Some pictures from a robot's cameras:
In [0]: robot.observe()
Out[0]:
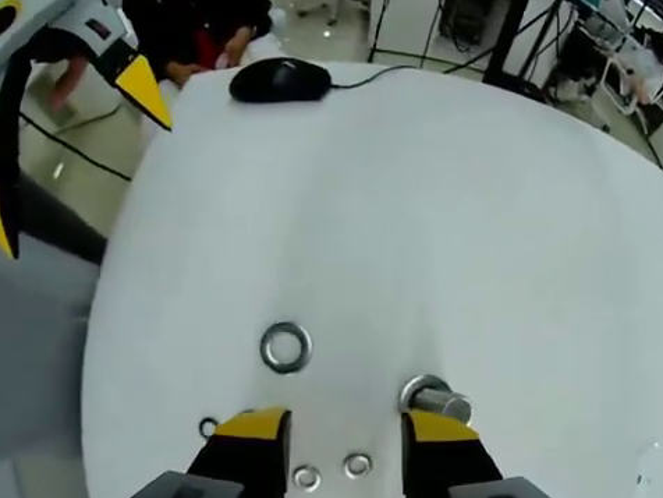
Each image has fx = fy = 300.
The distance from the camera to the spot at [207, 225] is 22 centimetres.
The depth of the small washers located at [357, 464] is 15 centimetres.
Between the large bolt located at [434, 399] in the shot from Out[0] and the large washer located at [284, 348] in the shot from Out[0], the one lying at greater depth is the large washer.
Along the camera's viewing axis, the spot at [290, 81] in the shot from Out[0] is 26 centimetres out.
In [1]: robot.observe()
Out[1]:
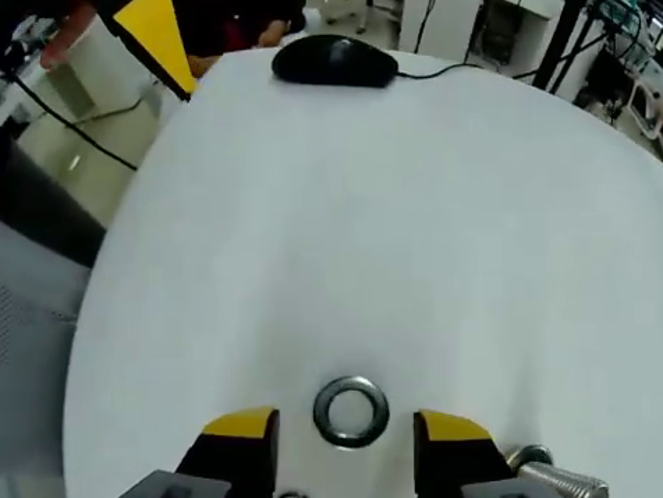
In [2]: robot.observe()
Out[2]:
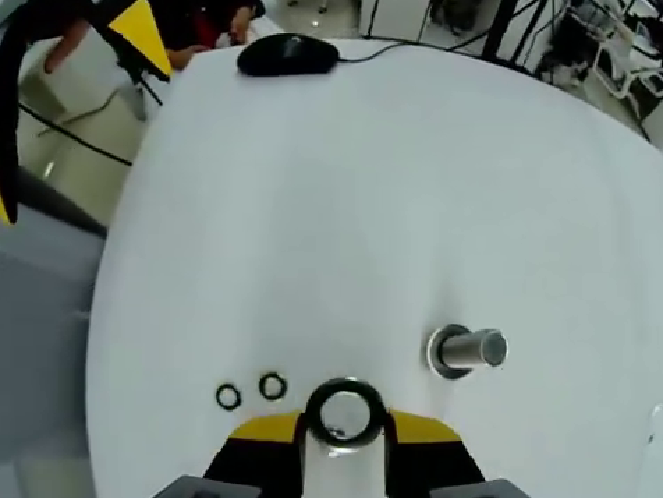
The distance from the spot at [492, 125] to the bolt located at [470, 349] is 23 centimetres.
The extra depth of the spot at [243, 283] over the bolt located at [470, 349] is 7 centimetres.
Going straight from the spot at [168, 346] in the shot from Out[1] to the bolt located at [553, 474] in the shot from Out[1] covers 19 centimetres.
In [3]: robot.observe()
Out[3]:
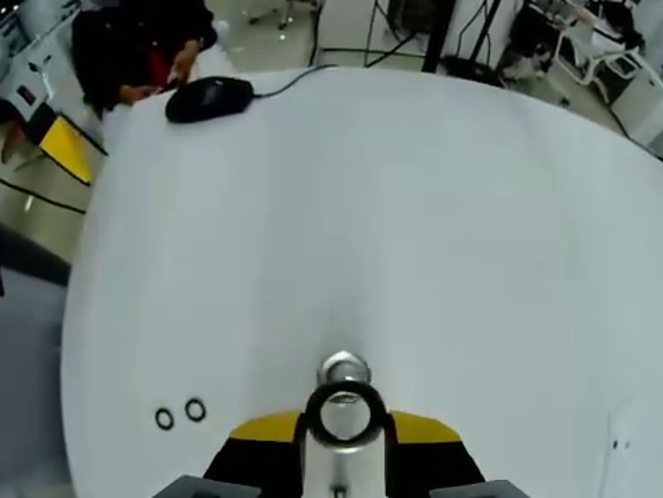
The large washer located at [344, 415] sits 18 centimetres from the camera.
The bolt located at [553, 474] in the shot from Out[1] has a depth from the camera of 7 centimetres.
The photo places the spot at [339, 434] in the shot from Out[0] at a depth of 16 centimetres.
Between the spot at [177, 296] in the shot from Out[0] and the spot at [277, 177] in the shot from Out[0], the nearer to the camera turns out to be the spot at [177, 296] in the shot from Out[0].
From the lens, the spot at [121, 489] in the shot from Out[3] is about 14 centimetres away.
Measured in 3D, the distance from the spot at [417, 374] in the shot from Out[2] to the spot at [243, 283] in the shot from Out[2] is 13 centimetres.
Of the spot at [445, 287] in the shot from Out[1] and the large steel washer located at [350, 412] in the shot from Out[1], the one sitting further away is the spot at [445, 287] in the shot from Out[1].
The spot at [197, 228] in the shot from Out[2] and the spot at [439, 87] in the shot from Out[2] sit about 27 centimetres from each other.
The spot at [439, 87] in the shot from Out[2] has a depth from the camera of 26 centimetres.
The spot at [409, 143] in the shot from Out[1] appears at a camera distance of 19 centimetres.
